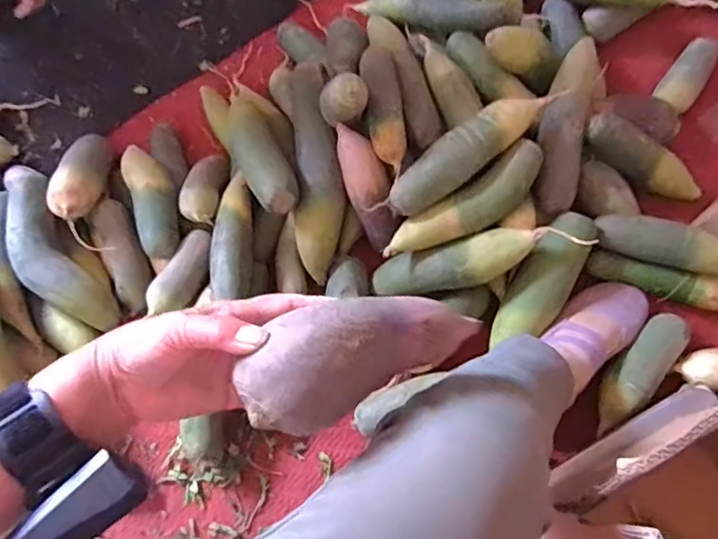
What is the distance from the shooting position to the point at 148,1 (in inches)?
39.18

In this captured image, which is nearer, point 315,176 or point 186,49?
point 315,176

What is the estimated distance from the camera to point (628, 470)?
33.9 centimetres

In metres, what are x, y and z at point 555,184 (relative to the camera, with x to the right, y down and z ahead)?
(0.242, -0.104, 0.719)

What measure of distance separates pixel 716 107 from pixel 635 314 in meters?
0.378

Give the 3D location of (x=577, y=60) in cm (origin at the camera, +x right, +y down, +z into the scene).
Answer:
(27.5, -26.3, 73.7)

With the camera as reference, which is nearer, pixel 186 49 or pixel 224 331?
pixel 224 331

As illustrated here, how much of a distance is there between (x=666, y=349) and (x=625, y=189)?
0.213 m

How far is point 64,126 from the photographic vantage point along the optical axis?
908mm

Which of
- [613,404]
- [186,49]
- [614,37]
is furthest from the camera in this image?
[186,49]

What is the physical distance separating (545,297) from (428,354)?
379mm

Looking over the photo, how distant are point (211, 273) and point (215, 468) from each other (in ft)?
0.779

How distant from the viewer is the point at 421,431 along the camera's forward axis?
0.329m

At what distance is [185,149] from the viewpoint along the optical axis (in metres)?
0.842

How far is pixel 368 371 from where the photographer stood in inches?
13.38

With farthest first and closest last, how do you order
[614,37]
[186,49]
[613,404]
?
1. [186,49]
2. [614,37]
3. [613,404]

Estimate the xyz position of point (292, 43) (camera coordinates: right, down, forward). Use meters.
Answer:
(-0.101, -0.344, 0.901)

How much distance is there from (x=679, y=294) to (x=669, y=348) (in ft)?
0.257

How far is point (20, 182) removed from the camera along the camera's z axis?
75.8cm

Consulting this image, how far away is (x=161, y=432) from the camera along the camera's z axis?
753mm

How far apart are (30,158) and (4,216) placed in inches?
6.69

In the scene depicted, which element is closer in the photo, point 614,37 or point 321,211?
point 321,211

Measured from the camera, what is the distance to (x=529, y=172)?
70.3 cm
